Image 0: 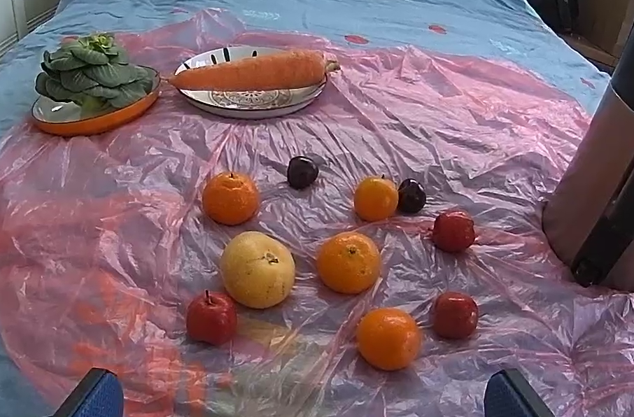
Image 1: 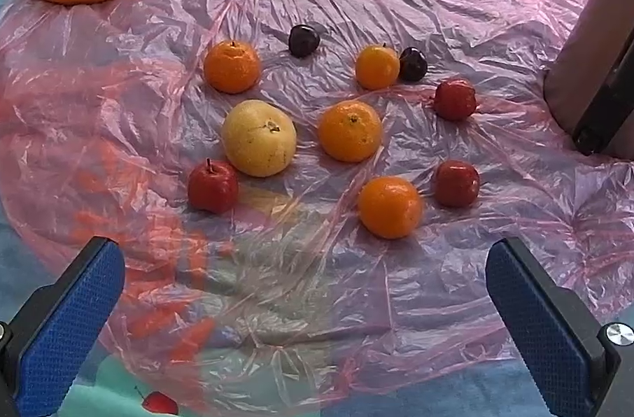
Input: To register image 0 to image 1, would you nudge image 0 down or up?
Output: Up.
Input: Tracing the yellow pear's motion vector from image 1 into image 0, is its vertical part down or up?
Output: Down.
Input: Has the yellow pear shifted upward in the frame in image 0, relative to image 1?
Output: No.
